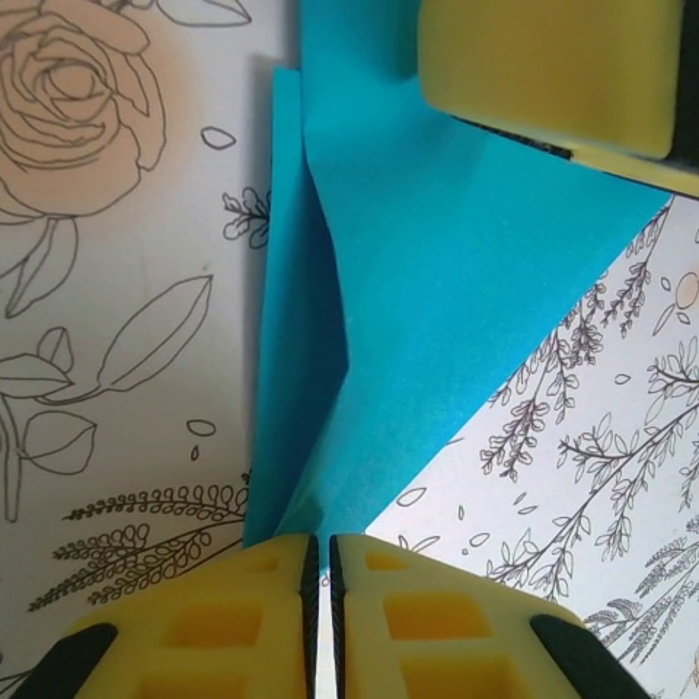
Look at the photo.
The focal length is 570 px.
**alignment move for the paper @ <452, 291>? Tell me briefly.**
About 2.2 cm right and 3.8 cm up.

**If the hand keeps moving straight where it points, how far until the fingertips are level with the paper @ <452, 291>? Tell me briefly.**
2.4 cm or so.

